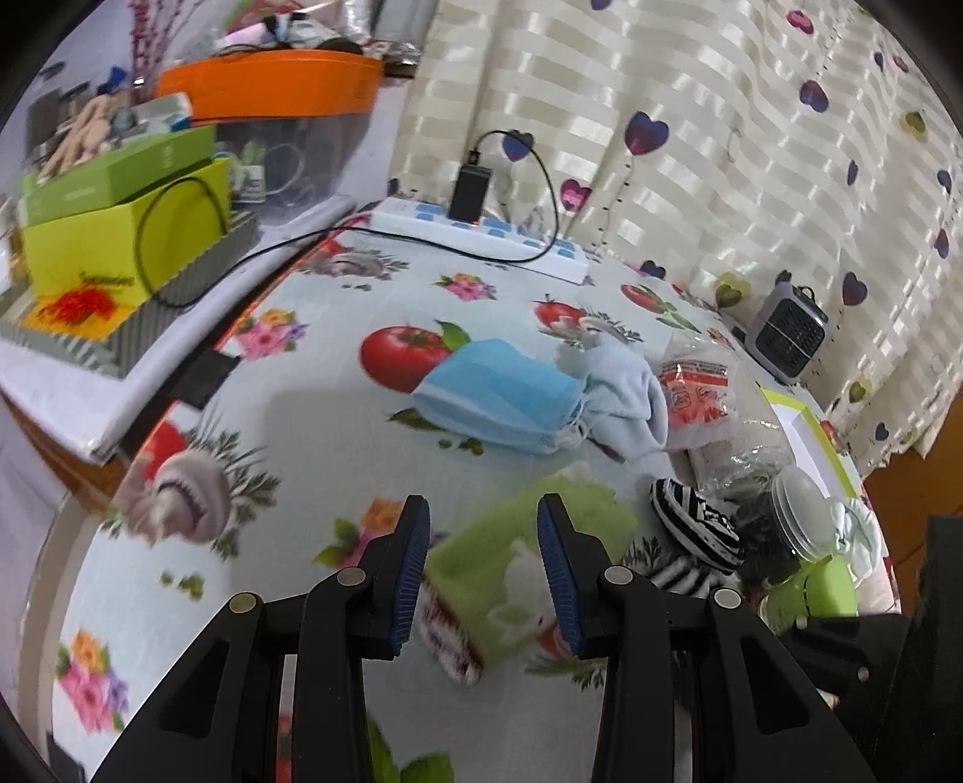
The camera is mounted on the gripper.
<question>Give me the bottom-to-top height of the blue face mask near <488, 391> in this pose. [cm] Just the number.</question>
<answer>3.9</answer>
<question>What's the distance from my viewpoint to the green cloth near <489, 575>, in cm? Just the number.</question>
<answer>12.8</answer>
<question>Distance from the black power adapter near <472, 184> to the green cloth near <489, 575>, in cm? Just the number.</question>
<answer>38.3</answer>
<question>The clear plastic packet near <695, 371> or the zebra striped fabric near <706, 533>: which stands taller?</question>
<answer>clear plastic packet</answer>
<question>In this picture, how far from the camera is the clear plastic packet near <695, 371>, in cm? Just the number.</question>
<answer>21.5</answer>
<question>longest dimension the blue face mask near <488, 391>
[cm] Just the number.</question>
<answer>8.9</answer>
